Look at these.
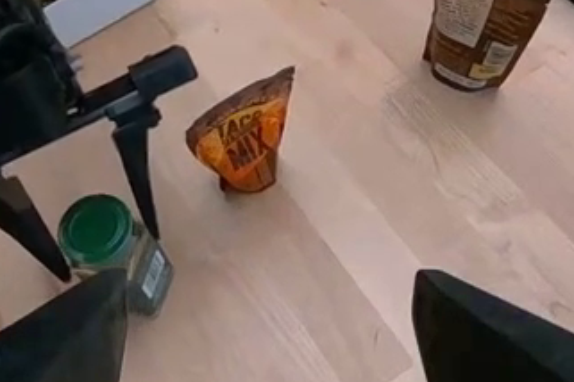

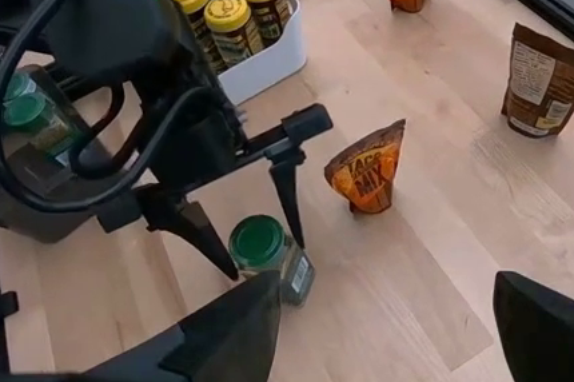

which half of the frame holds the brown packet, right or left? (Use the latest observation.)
right
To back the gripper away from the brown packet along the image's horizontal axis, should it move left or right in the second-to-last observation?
left
